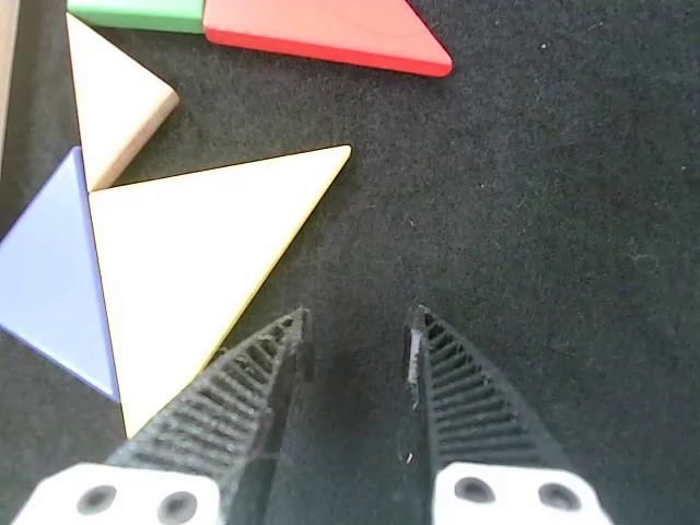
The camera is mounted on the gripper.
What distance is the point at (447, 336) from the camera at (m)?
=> 0.115
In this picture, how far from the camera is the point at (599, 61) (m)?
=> 0.150
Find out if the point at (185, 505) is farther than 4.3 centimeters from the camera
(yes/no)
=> yes
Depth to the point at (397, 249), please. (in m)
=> 0.142
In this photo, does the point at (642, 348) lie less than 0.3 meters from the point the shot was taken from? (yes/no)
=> yes
